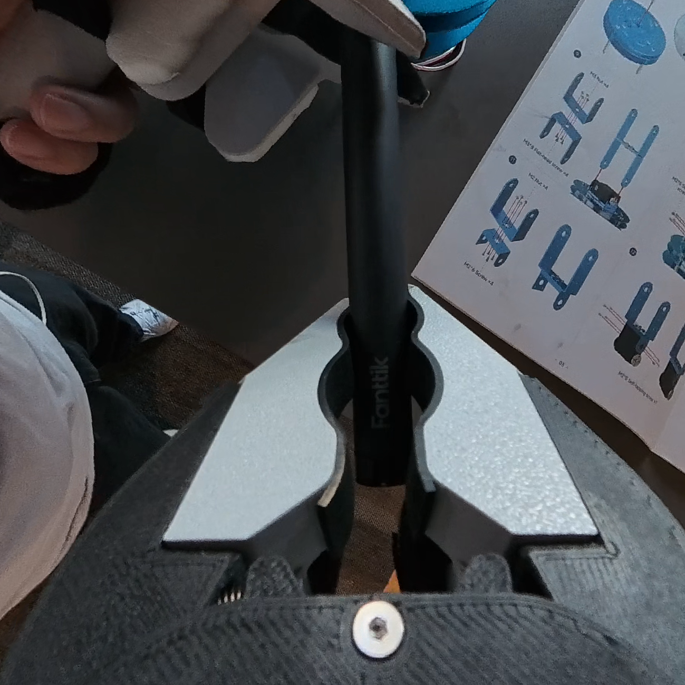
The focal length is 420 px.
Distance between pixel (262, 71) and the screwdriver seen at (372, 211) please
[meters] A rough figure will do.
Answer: Roughly 0.08 meters in a straight line.
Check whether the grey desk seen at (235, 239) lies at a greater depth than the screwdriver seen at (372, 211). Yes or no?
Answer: yes
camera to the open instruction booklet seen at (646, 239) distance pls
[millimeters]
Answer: Maybe 249 millimeters.
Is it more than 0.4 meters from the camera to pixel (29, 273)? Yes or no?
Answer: yes
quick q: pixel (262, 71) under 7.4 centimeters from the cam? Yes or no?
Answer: no
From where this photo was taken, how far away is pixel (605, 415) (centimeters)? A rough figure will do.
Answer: 26 centimeters or so.
